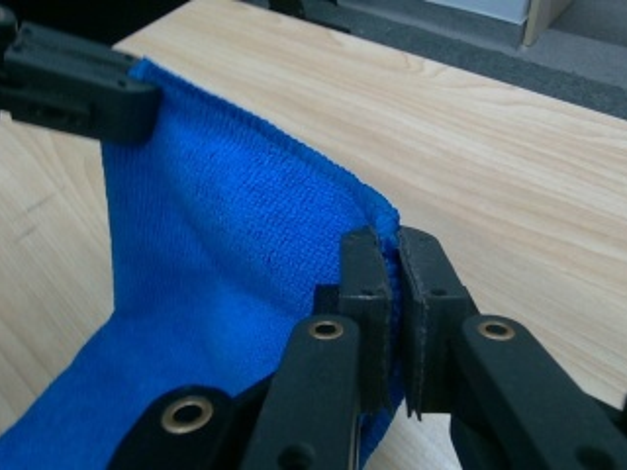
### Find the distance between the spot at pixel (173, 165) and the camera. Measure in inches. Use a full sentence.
The distance between the lens and the spot at pixel (173, 165) is 5.9 in.

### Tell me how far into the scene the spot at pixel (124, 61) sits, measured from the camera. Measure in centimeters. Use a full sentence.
The estimated depth of the spot at pixel (124, 61) from the camera is 14.2 cm.

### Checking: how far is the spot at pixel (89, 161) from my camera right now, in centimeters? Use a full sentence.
The spot at pixel (89, 161) is at a depth of 34.1 cm.

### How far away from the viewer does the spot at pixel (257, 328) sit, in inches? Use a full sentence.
The spot at pixel (257, 328) has a depth from the camera of 5.1 in.

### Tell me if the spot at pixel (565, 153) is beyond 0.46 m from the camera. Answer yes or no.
no

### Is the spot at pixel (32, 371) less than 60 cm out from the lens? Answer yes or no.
yes

